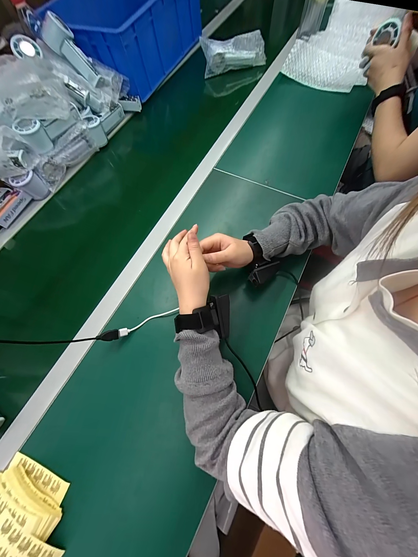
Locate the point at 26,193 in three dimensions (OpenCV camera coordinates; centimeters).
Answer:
(-45.2, -21.1, 50.3)

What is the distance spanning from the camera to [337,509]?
5.73 inches

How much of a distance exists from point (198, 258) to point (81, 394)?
37.3 cm

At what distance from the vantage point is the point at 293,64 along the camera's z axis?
0.573 m

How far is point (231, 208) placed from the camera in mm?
491

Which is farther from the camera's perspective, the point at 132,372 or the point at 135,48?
the point at 135,48

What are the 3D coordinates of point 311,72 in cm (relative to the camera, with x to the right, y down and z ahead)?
(29.3, -59.1, 58.3)

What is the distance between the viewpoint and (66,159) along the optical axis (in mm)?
533

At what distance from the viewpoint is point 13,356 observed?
62.1 cm

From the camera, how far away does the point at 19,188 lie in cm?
49.2

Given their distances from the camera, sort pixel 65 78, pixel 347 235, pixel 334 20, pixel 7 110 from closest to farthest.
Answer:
pixel 347 235 < pixel 7 110 < pixel 65 78 < pixel 334 20

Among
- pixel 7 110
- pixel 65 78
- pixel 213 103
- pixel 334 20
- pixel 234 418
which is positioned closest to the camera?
pixel 234 418

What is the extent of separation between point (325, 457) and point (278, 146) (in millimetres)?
825

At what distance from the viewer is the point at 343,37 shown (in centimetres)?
58.5

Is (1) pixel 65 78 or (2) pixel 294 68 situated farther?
(2) pixel 294 68

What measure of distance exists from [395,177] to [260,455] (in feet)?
1.970

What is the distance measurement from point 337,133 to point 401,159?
32.9 cm

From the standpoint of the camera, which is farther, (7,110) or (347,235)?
(7,110)

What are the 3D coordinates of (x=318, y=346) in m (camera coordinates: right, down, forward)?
(0.134, 0.083, 0.249)

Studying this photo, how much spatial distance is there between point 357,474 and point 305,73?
862 mm

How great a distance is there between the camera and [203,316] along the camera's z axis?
285 mm

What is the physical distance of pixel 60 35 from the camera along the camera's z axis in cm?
53.1

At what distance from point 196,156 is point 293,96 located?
22.74 inches
